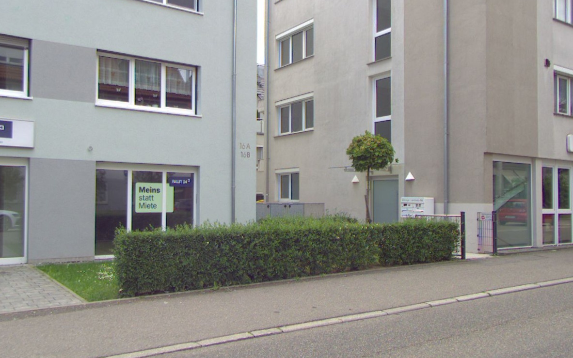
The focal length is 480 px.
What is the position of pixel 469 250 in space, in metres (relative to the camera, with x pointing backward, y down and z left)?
(-13.08, 1.77, -4.62)

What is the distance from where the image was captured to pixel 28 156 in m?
10.1

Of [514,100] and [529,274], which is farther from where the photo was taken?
[514,100]

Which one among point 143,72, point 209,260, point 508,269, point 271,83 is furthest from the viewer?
point 271,83

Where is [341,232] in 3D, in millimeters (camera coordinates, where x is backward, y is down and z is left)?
(-9647, 1008, -1035)

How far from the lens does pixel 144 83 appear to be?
40.3 feet

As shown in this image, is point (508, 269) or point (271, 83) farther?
point (271, 83)

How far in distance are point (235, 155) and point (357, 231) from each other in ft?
16.4

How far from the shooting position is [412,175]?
15.0m

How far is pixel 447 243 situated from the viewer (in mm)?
11602

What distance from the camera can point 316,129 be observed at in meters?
18.3

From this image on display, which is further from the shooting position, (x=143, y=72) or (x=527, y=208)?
(x=527, y=208)

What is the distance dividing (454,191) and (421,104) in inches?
105

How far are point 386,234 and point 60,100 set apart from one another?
7883 millimetres

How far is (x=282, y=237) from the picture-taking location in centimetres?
866

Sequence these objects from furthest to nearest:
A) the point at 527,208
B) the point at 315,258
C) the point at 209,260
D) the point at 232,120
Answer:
the point at 527,208 → the point at 232,120 → the point at 315,258 → the point at 209,260

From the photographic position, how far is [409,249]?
1085cm

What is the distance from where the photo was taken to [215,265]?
784 cm

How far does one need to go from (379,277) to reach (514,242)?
24.0ft

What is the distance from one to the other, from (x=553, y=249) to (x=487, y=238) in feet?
5.46

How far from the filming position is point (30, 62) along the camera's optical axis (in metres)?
10.2

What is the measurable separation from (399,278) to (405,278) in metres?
0.24

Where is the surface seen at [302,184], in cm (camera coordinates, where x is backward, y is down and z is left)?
(-1882, 23, -57)
